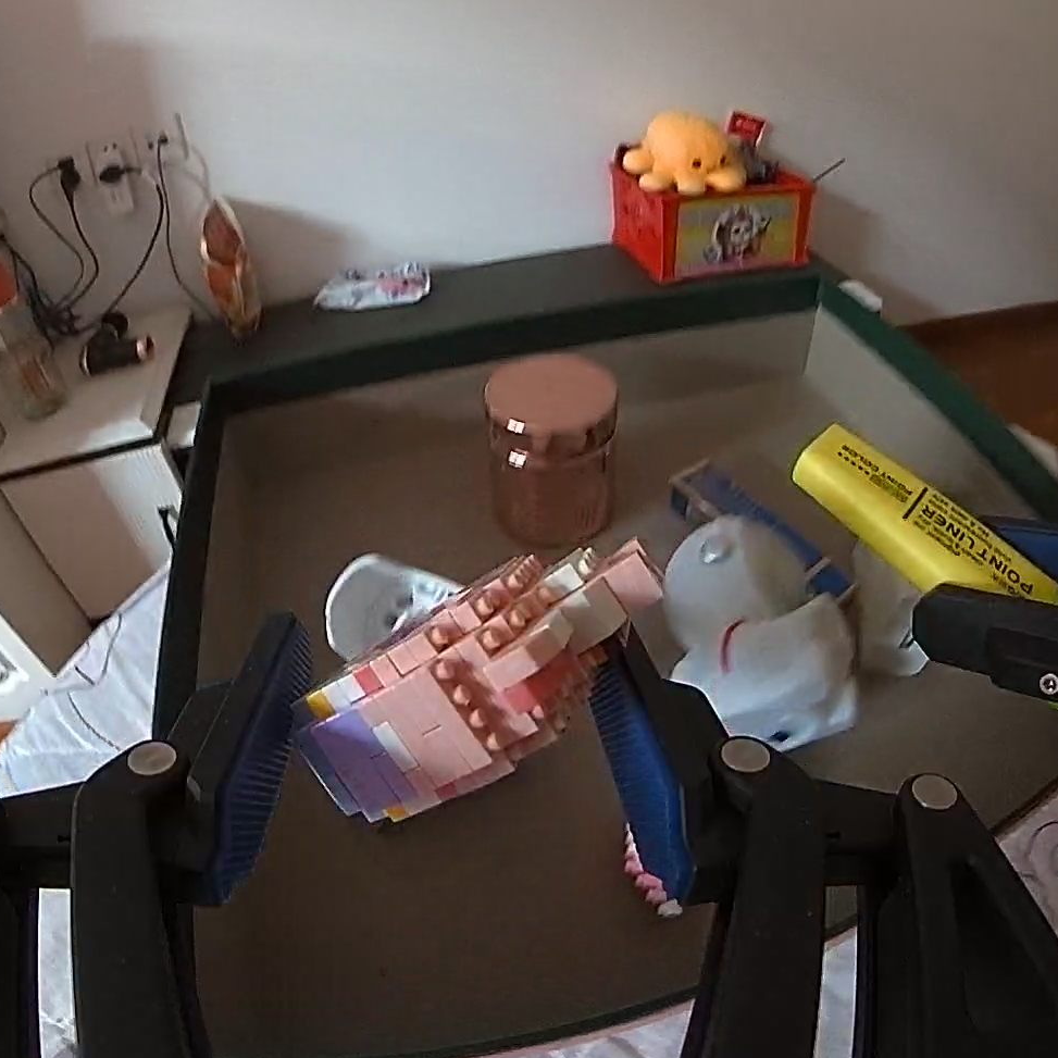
Is the copper jar more than 88 millimeters wide, edge to edge? -> No.
how long the copper jar in real life
Answer in mm. Just the number. -> 67
